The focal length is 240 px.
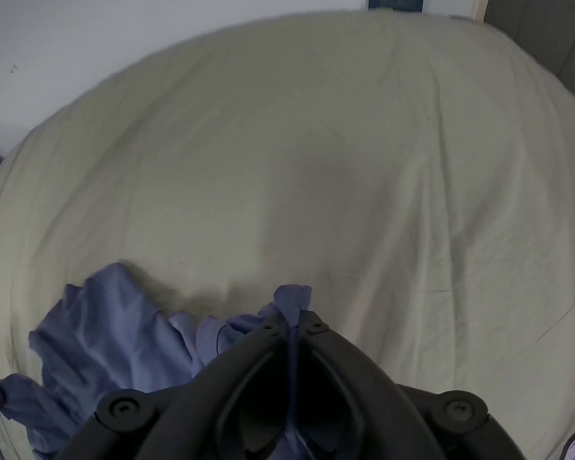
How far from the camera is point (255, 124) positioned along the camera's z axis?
23.4 centimetres

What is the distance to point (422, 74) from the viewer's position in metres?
0.232

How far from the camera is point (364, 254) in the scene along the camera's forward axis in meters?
0.170

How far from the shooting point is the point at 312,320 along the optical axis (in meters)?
0.099

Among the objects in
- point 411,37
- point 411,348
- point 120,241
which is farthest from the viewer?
point 411,37

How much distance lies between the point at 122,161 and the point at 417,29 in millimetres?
558

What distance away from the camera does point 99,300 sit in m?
0.179

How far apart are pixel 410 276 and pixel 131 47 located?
0.820 meters

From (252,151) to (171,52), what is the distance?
44.7 cm

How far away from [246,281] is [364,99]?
0.223m

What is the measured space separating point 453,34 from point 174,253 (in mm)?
607

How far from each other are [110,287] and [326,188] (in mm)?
221

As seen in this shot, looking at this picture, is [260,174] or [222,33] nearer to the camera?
[260,174]

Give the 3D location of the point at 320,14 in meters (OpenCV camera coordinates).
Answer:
(0.072, -0.476, 0.372)

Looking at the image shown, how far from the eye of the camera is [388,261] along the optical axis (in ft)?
0.540

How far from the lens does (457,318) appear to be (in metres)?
0.140

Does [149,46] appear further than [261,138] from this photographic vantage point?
Yes

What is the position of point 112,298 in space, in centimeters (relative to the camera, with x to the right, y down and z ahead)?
(-16.4, 6.6, 17.7)

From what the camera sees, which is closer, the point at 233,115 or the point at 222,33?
the point at 233,115

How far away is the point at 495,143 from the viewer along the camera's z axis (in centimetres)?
17.8

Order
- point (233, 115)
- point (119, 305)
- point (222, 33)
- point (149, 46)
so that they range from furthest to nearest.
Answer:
point (149, 46) > point (222, 33) > point (233, 115) > point (119, 305)

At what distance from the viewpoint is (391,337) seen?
0.480ft

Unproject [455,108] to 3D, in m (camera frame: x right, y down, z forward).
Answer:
(0.194, -0.138, 0.202)
